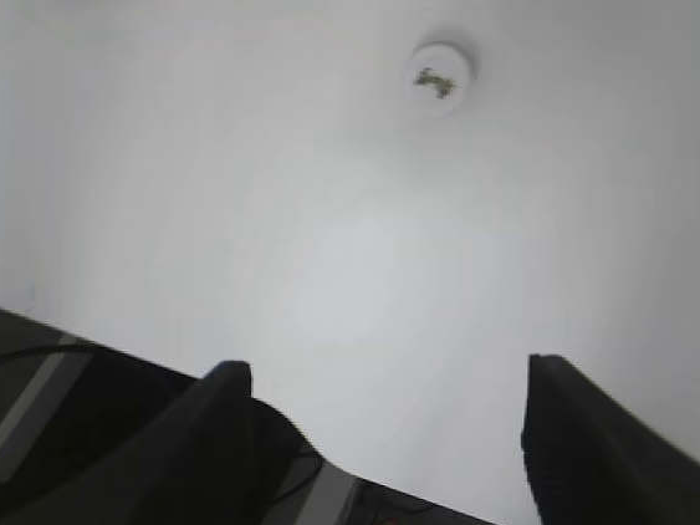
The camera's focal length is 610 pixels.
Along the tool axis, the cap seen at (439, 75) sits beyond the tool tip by 0.155 meters.
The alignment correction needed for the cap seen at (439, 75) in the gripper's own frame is 0.023 meters to the right and 0.045 meters up.
